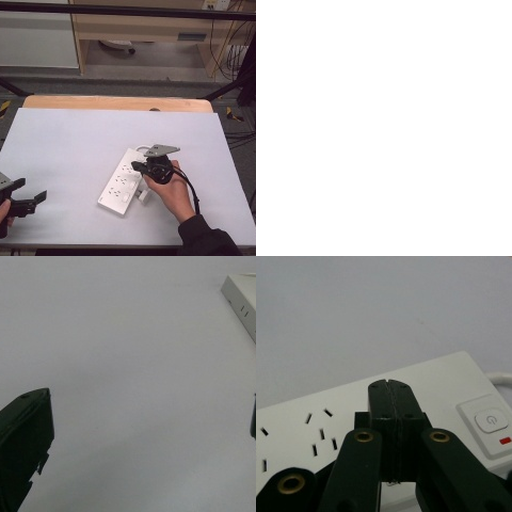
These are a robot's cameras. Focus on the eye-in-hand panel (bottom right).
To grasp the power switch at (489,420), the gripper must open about 18 mm.
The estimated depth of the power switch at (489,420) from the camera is 140 mm.
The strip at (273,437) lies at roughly 149 mm from the camera.
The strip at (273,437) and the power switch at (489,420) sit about 135 mm from each other.
